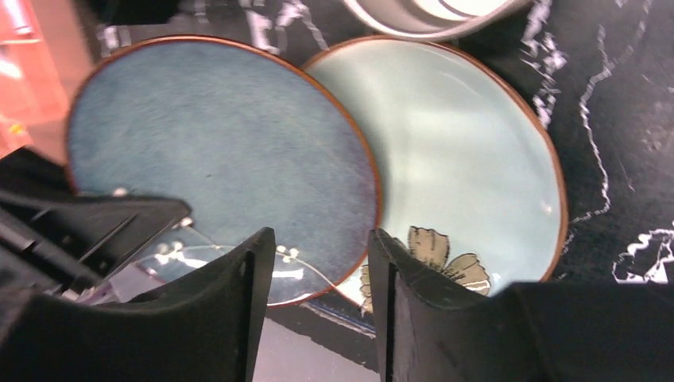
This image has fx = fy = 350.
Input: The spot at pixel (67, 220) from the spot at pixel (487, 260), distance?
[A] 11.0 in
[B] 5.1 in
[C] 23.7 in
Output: [A] 11.0 in
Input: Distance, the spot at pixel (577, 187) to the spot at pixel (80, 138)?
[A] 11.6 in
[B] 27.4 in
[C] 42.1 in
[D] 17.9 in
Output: [A] 11.6 in
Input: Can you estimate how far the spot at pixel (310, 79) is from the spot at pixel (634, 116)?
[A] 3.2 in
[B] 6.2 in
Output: [B] 6.2 in
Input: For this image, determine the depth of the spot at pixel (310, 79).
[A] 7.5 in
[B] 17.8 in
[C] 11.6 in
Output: [A] 7.5 in
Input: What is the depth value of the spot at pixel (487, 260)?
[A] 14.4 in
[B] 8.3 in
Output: [B] 8.3 in
